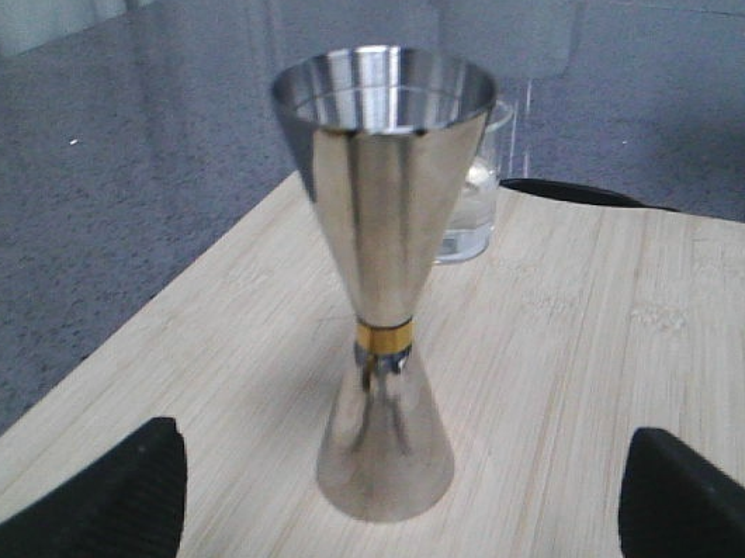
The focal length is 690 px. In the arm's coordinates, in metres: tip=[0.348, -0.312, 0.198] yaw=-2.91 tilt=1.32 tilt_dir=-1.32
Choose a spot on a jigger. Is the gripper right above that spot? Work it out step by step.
Jigger: pixel (373, 132)
Where the gripper would land: below the picture
Error right in the picture ≈ -0.005 m
Error up in the picture ≈ 0.038 m
Picture right, in the arm's axes = (cos(yaw), sin(yaw)) = (cos(-2.91), sin(-2.91)) = (-0.973, -0.230)
Picture up, in the arm's axes = (-sin(yaw), cos(yaw)) = (0.230, -0.973)
Move = error right × picture right + error up × picture up = -0.005 × (-0.973, -0.230) + 0.038 × (0.230, -0.973) = (0.014, -0.036) m
Target = tip + move = (0.348, -0.312) + (0.014, -0.036) = (0.362, -0.348) m
Length of the move = √(0.014² + (-0.036)²) = 0.039 m
Lined up (within 0.02 m)? 0.039 ≥ 0.02, so no
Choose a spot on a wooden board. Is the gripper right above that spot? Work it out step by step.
Wooden board: pixel (600, 322)
Where the gripper would land: below the picture
Error right in the picture ≈ 0.070 m
Error up in the picture ≈ 0.128 m
Picture right, in the arm's axes = (cos(yaw), sin(yaw)) = (cos(-2.91), sin(-2.91)) = (-0.973, -0.230)
Picture up, in the arm's axes = (-sin(yaw), cos(yaw)) = (0.230, -0.973)
Move = error right × picture right + error up × picture up = 0.070 × (-0.973, -0.230) + 0.128 × (0.230, -0.973) = (-0.039, -0.141) m
Target = tip + move = (0.348, -0.312) + (-0.039, -0.141) = (0.309, -0.453) m
Length of the move = √((-0.039)² + (-0.141)²) = 0.146 m
Lined up (within 0.02 m)? 0.146 ≥ 0.02, so no
